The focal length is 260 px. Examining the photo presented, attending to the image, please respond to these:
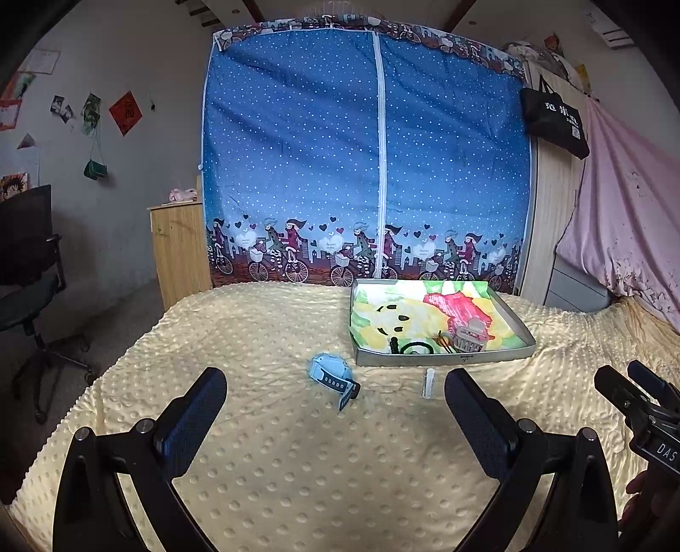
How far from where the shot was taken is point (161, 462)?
52mm

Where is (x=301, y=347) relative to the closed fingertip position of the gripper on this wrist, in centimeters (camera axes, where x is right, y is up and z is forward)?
(-5.7, -5.0, 29.4)

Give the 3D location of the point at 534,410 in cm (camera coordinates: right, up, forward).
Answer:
(30.1, -17.4, 28.4)

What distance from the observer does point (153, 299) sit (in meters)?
1.870

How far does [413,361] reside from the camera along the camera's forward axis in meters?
0.384

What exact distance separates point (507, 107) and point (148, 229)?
2.732m

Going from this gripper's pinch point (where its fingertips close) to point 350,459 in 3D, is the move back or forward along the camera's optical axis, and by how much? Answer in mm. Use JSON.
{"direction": "forward", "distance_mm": 106}

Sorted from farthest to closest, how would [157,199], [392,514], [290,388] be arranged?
[157,199]
[290,388]
[392,514]

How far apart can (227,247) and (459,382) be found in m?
1.147

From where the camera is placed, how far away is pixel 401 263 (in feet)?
3.418

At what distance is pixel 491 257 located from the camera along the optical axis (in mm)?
1012

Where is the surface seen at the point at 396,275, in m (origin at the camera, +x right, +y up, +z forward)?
(0.248, 0.085, 1.060)

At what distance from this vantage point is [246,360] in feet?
1.260

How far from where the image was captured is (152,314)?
1.675 m

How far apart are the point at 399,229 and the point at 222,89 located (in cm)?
102.0

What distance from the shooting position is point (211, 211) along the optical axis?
1.030 meters

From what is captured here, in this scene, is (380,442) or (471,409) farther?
(380,442)

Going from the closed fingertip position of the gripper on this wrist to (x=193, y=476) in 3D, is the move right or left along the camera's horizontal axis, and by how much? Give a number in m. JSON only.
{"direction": "left", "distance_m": 0.144}

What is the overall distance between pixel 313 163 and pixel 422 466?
101.4cm

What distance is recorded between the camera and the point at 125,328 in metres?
1.467

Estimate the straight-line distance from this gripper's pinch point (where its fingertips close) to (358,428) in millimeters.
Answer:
186

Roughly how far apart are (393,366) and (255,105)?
43.48 inches

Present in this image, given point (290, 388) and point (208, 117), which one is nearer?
point (290, 388)

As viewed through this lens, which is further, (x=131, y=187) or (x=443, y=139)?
(x=131, y=187)

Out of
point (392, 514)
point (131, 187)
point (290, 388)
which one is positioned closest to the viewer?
point (392, 514)

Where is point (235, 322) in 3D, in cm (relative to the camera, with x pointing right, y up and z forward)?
(-19.4, -5.0, 47.7)

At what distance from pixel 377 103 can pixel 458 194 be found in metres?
0.496
